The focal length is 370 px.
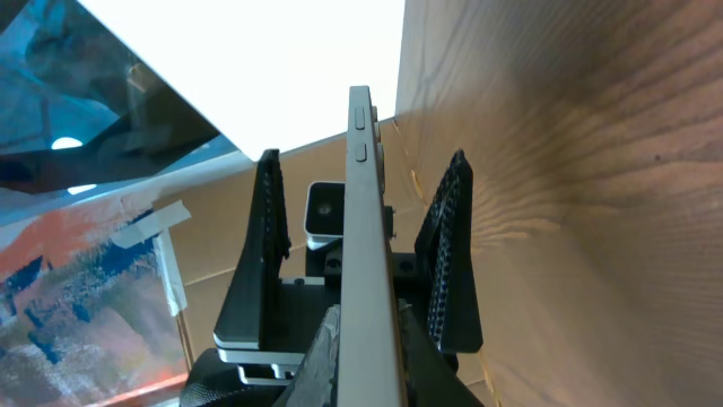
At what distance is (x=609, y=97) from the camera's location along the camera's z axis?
0.660ft

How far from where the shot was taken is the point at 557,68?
0.236 m

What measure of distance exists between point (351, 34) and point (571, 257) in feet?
1.389

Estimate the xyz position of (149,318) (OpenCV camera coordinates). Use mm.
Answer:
(-454, 254, 792)

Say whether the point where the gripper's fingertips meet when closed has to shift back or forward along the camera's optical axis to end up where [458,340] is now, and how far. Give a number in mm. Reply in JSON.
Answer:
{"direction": "forward", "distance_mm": 43}

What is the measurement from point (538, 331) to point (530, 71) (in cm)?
29.1

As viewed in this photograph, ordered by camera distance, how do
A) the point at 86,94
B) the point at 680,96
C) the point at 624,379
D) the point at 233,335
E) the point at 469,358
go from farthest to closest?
1. the point at 469,358
2. the point at 86,94
3. the point at 624,379
4. the point at 680,96
5. the point at 233,335

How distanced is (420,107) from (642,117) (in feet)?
1.423

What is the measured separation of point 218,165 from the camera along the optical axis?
0.823 m

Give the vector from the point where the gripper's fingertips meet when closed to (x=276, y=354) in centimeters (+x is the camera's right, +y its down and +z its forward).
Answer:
(-3.2, 2.5, 4.9)

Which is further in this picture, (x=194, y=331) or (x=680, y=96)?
(x=194, y=331)

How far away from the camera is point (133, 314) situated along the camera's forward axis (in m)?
0.796

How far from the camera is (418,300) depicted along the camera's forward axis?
18.1 cm

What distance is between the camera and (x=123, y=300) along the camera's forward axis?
0.800 m

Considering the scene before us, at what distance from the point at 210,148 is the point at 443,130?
1.792 ft

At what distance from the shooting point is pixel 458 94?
421mm

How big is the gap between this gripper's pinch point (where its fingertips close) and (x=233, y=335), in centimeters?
6.6

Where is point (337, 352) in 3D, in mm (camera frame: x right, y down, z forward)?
(-4, 30, 72)

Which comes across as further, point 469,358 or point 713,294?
point 469,358

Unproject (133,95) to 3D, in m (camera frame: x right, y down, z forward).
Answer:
(-0.380, -0.180, 0.616)

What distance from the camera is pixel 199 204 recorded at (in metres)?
0.814

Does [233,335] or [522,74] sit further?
[522,74]

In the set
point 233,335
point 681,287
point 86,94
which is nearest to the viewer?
point 233,335

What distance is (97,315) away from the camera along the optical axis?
80.0 centimetres

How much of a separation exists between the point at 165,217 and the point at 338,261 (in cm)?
75.3

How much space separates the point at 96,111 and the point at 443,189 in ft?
2.294

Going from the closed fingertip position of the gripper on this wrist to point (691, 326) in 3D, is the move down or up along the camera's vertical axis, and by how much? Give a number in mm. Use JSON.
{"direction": "down", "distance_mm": 32}
